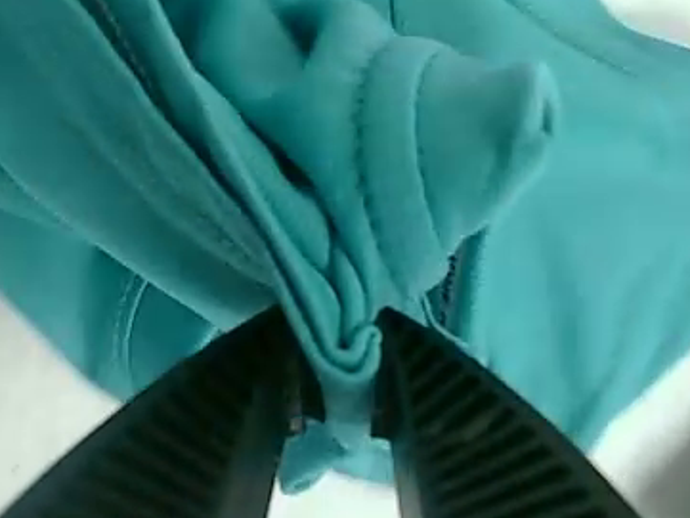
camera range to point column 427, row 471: 9.9 centimetres
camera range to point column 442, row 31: 18.6 centimetres
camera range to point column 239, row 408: 11.0 centimetres
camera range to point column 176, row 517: 9.1 centimetres
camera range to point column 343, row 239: 13.9 centimetres
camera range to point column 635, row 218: 19.9 centimetres
